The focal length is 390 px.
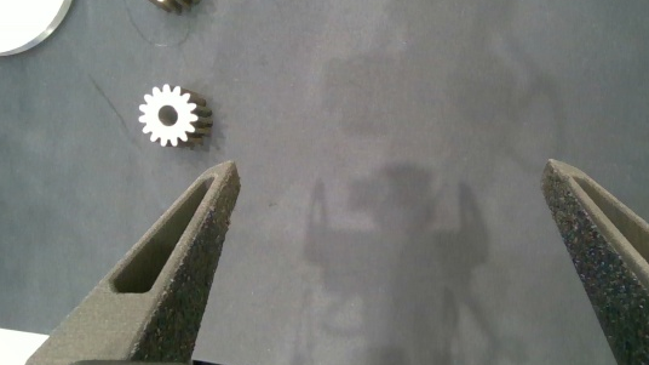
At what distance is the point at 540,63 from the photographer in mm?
259

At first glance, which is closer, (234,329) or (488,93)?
(488,93)

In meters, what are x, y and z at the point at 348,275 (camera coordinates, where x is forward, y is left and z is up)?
(0.287, -0.018, -0.069)

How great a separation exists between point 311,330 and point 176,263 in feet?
0.75

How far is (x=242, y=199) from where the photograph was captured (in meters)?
0.30

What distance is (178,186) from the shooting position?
30.4cm

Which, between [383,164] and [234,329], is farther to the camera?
[234,329]

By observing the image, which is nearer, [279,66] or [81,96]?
[279,66]

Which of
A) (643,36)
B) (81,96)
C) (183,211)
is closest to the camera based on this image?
(183,211)

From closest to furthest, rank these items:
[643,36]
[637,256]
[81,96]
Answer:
[637,256]
[643,36]
[81,96]

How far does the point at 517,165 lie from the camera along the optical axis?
0.27 meters

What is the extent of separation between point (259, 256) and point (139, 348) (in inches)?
9.06

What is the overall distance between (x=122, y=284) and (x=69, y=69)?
295 millimetres

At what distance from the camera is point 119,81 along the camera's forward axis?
0.31 metres

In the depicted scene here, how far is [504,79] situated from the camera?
10.38 inches

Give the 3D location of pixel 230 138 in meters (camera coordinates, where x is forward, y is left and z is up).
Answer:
(0.296, 0.068, 0.032)

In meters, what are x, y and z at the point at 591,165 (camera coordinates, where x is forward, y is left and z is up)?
(0.257, -0.184, 0.012)

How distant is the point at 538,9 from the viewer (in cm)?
25.8

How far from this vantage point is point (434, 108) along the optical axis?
0.892 ft

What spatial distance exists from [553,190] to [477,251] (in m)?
0.17

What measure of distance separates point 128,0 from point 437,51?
0.23 m

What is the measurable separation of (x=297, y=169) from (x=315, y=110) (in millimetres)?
44

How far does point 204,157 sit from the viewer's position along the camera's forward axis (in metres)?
0.30
